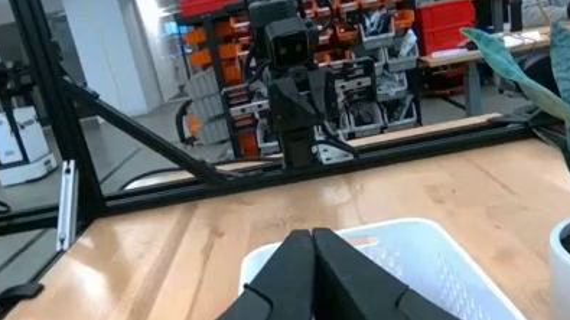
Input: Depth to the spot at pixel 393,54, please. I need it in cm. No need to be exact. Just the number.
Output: 218
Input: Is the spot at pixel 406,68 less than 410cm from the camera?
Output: Yes.
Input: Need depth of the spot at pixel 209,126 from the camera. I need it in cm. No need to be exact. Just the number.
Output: 286
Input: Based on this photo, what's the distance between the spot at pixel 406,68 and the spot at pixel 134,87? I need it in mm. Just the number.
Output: 3542
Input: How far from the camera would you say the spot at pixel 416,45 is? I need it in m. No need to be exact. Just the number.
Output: 2.18
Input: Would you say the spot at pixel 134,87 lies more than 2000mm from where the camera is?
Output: Yes.
